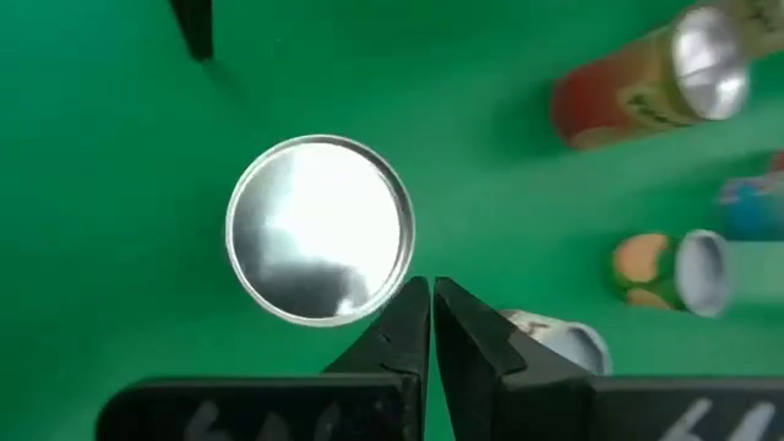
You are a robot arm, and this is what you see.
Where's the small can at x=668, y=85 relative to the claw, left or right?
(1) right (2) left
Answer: (1) right
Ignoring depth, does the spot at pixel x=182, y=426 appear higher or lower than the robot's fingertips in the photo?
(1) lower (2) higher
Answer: (1) lower
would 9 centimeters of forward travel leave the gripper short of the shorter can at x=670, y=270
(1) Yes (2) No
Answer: (1) Yes
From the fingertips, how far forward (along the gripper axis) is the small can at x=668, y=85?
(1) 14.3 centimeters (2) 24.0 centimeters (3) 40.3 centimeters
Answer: (1) 14.3 centimeters
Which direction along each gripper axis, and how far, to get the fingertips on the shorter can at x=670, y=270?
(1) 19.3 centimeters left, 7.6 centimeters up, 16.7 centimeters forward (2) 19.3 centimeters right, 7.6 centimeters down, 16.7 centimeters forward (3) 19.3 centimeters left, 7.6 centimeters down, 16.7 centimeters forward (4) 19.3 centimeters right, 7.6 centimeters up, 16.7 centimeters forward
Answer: (2) 19.3 centimeters right, 7.6 centimeters down, 16.7 centimeters forward
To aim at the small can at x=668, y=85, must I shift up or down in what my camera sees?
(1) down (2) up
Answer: (2) up
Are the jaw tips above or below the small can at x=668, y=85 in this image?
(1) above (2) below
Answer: (2) below
